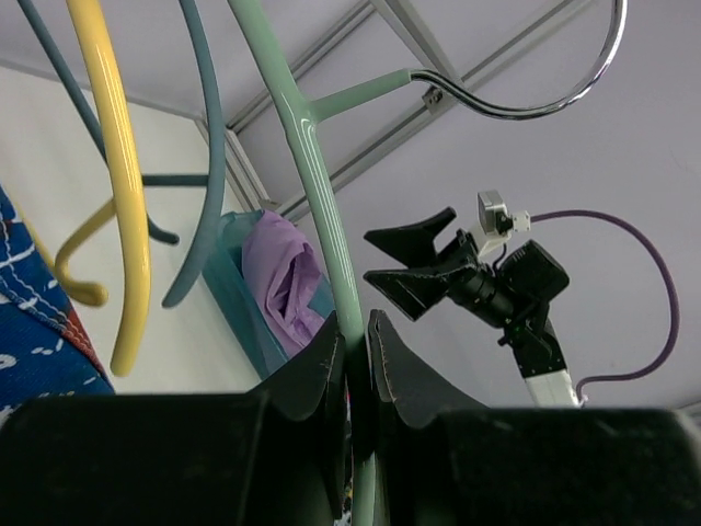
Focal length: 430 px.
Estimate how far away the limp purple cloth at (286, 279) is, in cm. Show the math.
Real span ≈ 10.6 cm
Edge pixels: (254, 296), (316, 264)
Span in the image = sqrt((316 - 254)^2 + (296 - 264)^2) = 70 px
Distance from the camera = focal length * real span / span in the image = 430 * 10.6 / 70 = 65.1 cm
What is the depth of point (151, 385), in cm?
54.4
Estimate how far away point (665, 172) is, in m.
0.747
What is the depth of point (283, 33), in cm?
89.1
